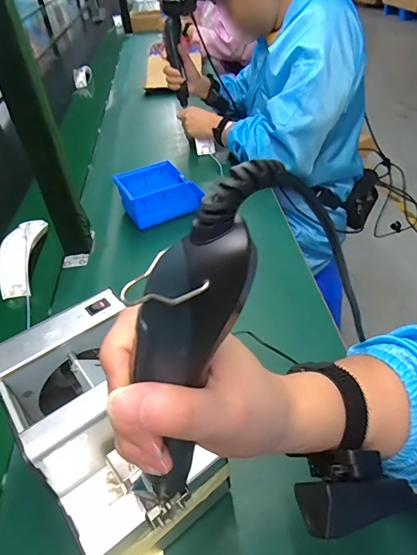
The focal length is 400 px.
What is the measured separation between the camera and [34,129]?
540 millimetres

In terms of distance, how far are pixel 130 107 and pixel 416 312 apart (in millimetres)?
1360

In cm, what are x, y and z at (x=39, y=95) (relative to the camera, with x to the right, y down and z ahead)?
(-21.8, -23.6, 52.0)

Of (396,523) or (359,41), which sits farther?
(359,41)

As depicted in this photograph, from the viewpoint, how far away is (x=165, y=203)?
70.6cm

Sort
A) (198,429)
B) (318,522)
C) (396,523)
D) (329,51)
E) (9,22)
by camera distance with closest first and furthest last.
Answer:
1. (198,429)
2. (318,522)
3. (396,523)
4. (9,22)
5. (329,51)

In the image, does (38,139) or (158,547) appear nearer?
(158,547)

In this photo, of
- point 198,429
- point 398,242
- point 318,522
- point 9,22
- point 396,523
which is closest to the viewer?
point 198,429

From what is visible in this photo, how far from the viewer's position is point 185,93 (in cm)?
100.6

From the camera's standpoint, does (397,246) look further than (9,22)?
Yes

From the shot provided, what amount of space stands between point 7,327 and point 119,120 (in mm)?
767

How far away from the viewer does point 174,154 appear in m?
1.058

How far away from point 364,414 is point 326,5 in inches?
30.14

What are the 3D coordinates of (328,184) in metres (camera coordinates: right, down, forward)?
(0.285, -0.220, 0.953)

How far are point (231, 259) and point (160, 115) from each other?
3.932ft

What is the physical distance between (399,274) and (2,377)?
1647mm

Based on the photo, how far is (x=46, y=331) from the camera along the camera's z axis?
0.354m

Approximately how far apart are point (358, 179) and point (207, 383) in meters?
0.932

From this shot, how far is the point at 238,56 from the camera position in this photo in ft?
5.583

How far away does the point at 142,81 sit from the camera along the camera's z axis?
142.4 cm

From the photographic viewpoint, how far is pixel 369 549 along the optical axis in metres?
0.332

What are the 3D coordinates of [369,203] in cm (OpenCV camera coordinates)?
(40.9, -18.8, 102.0)

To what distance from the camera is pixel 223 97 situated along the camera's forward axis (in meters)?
1.065
